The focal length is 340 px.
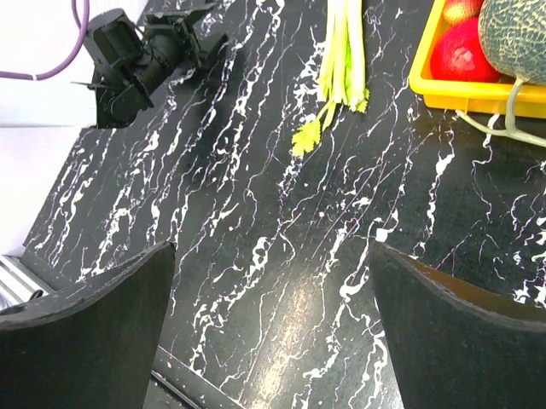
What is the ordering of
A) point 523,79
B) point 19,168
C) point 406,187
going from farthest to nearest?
1. point 19,168
2. point 406,187
3. point 523,79

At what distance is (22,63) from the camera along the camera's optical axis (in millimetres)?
641

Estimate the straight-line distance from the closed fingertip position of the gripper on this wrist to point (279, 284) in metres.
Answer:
0.290

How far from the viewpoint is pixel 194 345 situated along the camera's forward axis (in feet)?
1.489

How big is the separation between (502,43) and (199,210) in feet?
1.372

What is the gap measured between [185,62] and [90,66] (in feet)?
1.011

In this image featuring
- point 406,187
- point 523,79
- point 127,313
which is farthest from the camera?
point 406,187

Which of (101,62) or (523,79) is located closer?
(523,79)

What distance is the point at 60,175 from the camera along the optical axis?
27.90 inches

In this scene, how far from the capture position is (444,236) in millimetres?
365

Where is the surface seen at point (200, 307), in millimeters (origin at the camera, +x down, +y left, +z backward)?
(139, 107, -468)

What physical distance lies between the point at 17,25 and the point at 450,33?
2.427 feet

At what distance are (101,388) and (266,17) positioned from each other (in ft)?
2.067

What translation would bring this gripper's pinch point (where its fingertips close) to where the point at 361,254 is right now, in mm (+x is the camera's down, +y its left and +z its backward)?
(35, -102, -247)

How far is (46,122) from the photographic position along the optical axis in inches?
16.12

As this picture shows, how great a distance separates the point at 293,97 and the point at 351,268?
10.71 inches

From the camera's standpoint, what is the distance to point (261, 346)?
41.4 cm

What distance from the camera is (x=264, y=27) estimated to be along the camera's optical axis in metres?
0.581

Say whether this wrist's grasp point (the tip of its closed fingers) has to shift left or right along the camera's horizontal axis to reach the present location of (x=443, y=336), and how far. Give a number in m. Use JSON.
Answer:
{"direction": "right", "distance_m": 0.044}

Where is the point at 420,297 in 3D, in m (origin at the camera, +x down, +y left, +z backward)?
(0.026, -0.042, -0.097)

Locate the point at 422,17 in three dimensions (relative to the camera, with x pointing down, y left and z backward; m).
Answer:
(-0.263, -0.202, -0.456)

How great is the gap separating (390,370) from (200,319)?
0.252 meters

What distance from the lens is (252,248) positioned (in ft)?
1.510

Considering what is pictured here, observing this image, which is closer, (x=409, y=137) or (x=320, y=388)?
(x=320, y=388)

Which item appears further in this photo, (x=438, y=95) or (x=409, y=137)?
(x=409, y=137)

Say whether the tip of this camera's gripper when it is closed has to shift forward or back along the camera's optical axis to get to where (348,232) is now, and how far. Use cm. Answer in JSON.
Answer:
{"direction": "forward", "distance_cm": 26.1}

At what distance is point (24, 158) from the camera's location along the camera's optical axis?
26.87 inches
